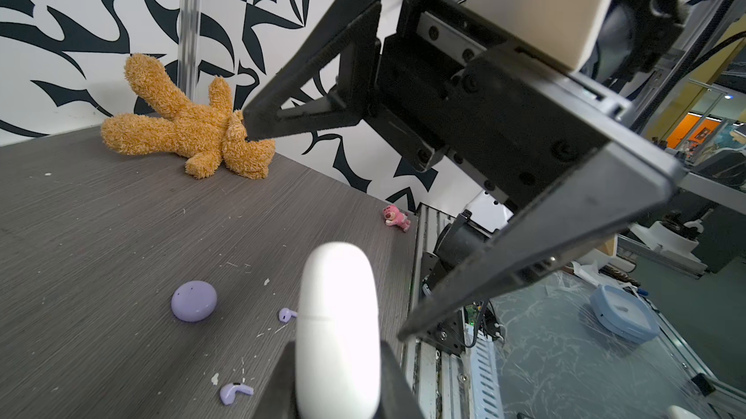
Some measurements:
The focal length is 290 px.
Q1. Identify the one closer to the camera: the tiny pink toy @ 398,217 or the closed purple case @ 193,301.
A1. The closed purple case is nearer.

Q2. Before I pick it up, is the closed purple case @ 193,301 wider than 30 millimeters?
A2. Yes

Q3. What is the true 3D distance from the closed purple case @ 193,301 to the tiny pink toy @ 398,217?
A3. Roughly 0.43 meters.

